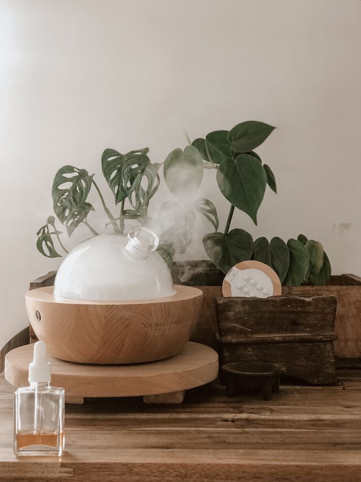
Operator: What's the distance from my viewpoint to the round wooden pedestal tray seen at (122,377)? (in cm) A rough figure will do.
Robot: The round wooden pedestal tray seen at (122,377) sits about 91 centimeters away.
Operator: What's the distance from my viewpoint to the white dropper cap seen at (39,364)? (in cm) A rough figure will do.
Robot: The white dropper cap seen at (39,364) sits about 82 centimeters away.
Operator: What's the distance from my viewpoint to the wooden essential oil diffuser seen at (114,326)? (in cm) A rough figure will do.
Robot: The wooden essential oil diffuser seen at (114,326) sits about 91 centimeters away.
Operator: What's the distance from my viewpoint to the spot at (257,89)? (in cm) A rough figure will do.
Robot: The spot at (257,89) sits about 140 centimeters away.
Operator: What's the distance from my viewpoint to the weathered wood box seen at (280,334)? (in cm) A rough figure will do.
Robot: The weathered wood box seen at (280,334) sits about 105 centimeters away.
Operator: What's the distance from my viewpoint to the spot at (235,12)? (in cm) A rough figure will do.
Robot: The spot at (235,12) sits about 140 centimeters away.
